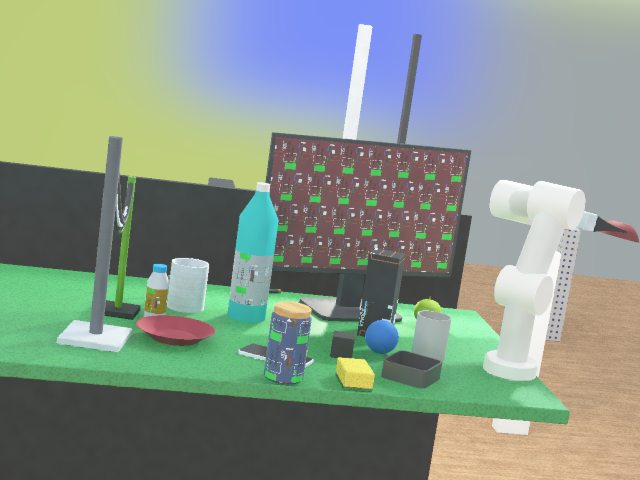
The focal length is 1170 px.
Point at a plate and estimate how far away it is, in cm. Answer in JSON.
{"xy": [175, 329], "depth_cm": 250.2}
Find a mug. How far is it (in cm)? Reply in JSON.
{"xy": [187, 285], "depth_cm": 264.2}
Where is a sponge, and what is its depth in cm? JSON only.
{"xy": [354, 374], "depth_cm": 227.6}
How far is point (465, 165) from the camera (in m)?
2.885
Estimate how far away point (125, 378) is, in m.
2.210
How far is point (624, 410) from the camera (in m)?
4.937
